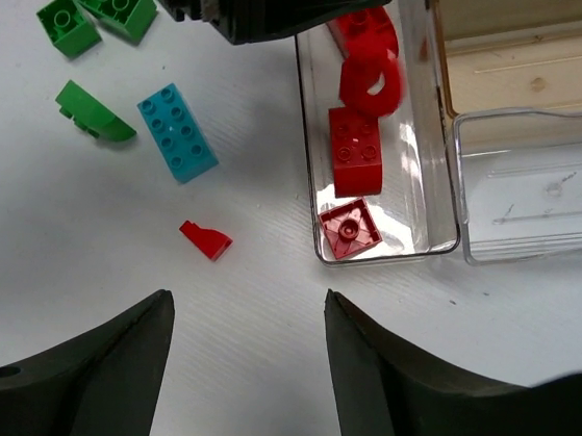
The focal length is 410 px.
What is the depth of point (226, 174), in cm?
30.0
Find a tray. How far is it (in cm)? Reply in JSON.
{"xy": [412, 212], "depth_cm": 27.8}
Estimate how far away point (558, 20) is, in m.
0.266
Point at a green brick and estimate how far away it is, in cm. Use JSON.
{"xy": [72, 33], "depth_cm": 30.4}
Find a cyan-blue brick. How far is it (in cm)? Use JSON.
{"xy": [185, 150], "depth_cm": 28.6}
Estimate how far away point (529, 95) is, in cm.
27.2
